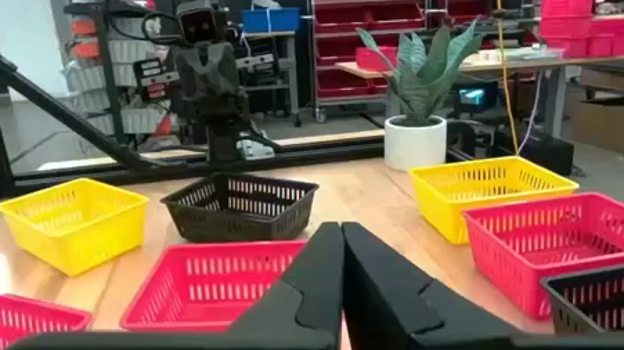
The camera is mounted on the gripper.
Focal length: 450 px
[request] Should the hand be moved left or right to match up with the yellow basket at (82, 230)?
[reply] left
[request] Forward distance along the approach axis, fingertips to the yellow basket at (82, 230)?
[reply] 0.303 meters
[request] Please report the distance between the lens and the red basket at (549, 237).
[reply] 0.448 meters
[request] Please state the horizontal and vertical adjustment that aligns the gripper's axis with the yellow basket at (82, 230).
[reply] 0.225 meters left, then 0.165 meters down
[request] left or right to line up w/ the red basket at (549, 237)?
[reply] right
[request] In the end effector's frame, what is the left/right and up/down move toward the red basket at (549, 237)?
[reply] 0.244 meters right, then 0.170 meters down
